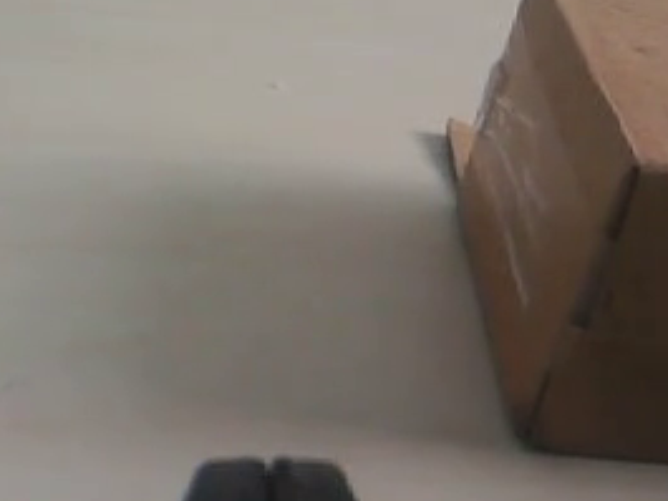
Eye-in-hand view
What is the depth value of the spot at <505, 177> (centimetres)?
42.4 centimetres
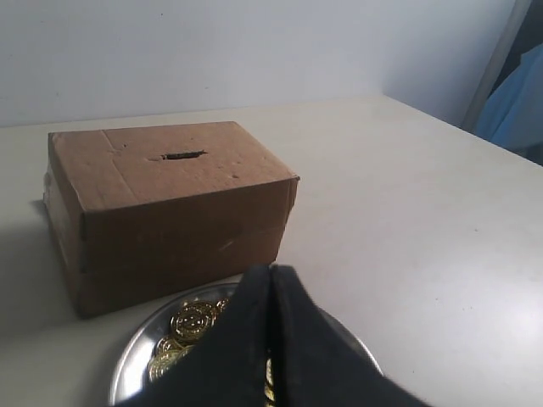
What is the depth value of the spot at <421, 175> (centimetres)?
68.9 centimetres
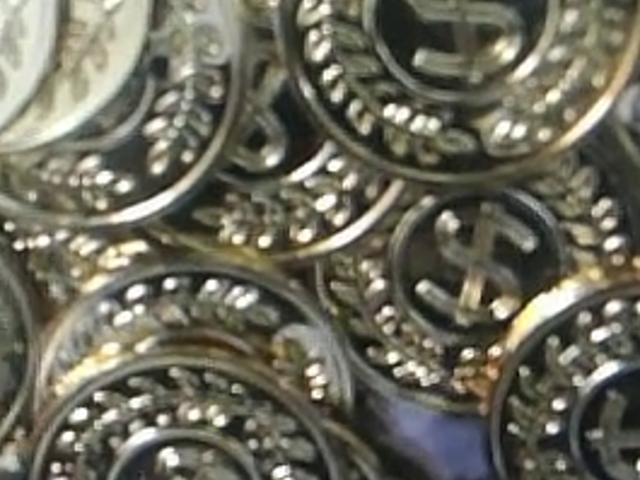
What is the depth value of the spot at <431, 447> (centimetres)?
12.7 centimetres
